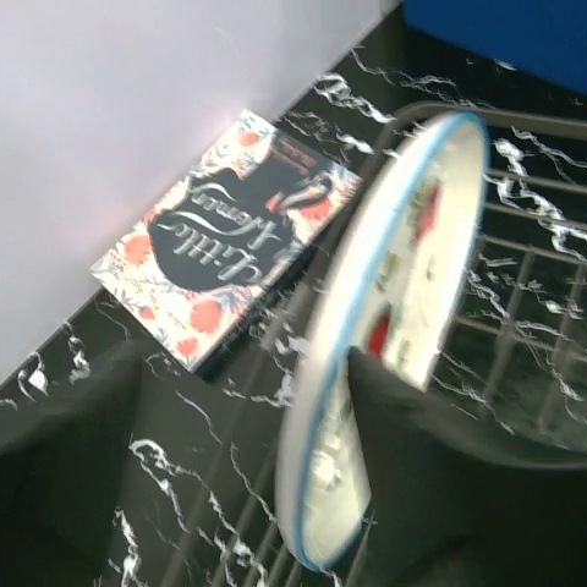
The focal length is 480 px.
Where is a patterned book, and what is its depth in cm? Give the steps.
Location: (197, 268)
Endpoints: (143, 323), (313, 150)
Span in pixels = sqrt((313 - 143)^2 + (323 - 150)^2) = 243 px
Actual span: about 19.5 cm
Distance from the camera = focal length * actual span / span in pixels = 480 * 19.5 / 243 = 38.5 cm
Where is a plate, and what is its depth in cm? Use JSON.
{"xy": [393, 284], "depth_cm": 21.5}
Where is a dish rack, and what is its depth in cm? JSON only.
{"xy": [564, 354], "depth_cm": 29.9}
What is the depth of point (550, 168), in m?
0.35
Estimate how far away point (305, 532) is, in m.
0.17
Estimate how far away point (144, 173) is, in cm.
38.7
